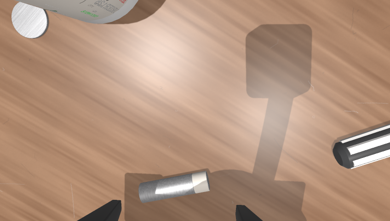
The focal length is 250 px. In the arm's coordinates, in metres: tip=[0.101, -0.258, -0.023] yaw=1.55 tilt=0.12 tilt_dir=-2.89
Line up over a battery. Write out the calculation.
Battery: at (173, 187)
Where the gripper would land: (181, 191)
Gap right in the image: about -0.005 m
Gap up in the image: about 0.003 m
Image right, in the arm's axes = (cos(yaw), sin(yaw)) = (cos(1.55), sin(1.55)) = (0.021, 1.000)
Image up, in the arm's axes = (-sin(yaw), cos(yaw)) = (-1.000, 0.021)
Move = gap right * image right + gap up * image up = -0.005 * (0.021, 1.000) + 0.003 * (-1.000, 0.021) = (-0.003, -0.005) m
Goal = tip + move = (0.101, -0.258) + (-0.003, -0.005) = (0.098, -0.263) m
Length of the move = sqrt((-0.003)^2 + (-0.005)^2) = 0.006 m
Already lined up (within 0.02 m)? 0.006 < 0.02, so yes
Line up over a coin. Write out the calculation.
Coin: at (29, 20)
Where the gripper would land: (181, 191)
Gap right in the image: about -0.107 m
Gap up in the image: about 0.113 m
Image right, in the arm's axes = (cos(yaw), sin(yaw)) = (cos(1.55), sin(1.55)) = (0.021, 1.000)
Image up, in the arm's axes = (-sin(yaw), cos(yaw)) = (-1.000, 0.021)
Move = gap right * image right + gap up * image up = -0.107 * (0.021, 1.000) + 0.113 * (-1.000, 0.021) = (-0.115, -0.105) m
Goal = tip + move = (0.101, -0.258) + (-0.115, -0.105) = (-0.014, -0.363) m
Length of the move = sqrt((-0.115)^2 + (-0.105)^2) = 0.156 m
Already lined up (within 0.02 m)? 0.156 >= 0.02, so no
